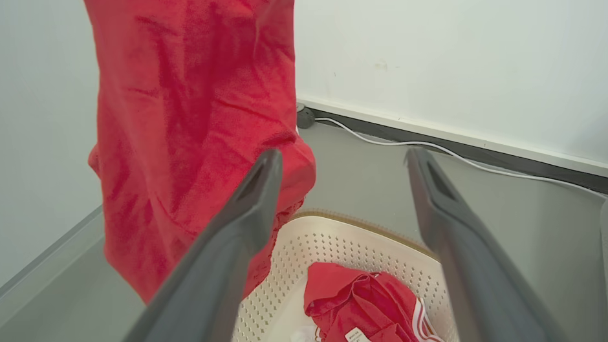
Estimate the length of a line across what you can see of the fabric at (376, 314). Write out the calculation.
Actual size ≈ 16.4 cm
Edges: (306, 314), (425, 314)
Apparent size = 425 - 306 = 119 px
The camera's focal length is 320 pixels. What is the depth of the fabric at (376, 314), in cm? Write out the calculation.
Depth = focal length · actual size / apparent size = 320 · 16.4 / 119 = 44.1 cm
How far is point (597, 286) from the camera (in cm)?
45.5
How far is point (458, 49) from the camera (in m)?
0.579
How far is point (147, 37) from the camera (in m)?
0.125
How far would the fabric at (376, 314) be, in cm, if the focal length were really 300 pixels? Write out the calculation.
Depth = focal length · actual size / apparent size = 300 · 16.4 / 119 = 41.3 cm
